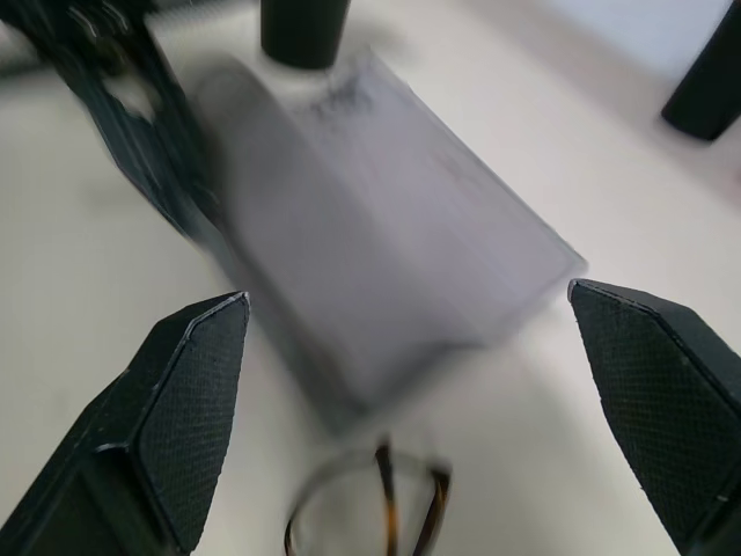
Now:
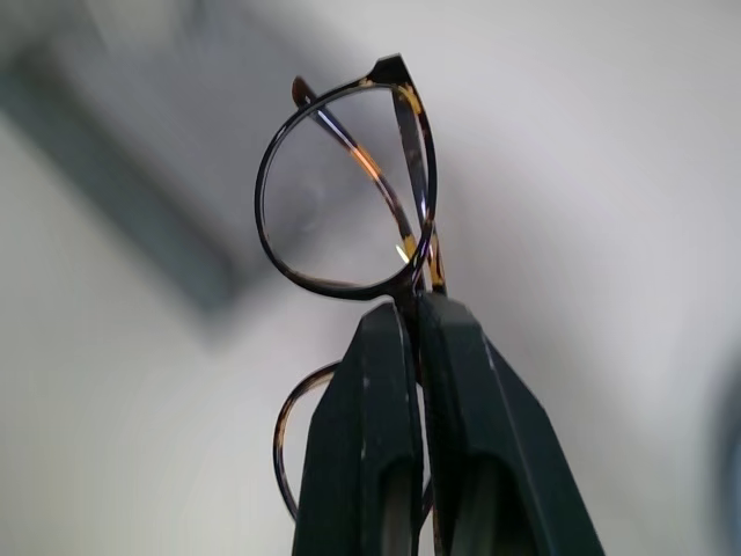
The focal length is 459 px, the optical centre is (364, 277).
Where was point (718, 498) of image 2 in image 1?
out of view
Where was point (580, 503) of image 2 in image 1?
on the gripper
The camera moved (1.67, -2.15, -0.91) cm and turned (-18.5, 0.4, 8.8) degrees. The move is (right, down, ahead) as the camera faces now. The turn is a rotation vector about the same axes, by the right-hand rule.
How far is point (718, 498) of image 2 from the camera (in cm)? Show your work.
Same point in image 1: out of view, so can't triangulate
Depth ≈ 17.8 cm
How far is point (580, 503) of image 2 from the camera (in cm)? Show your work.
Same point in image 1: it moves with the camera, so can't triangulate
Depth ≈ 5.8 cm
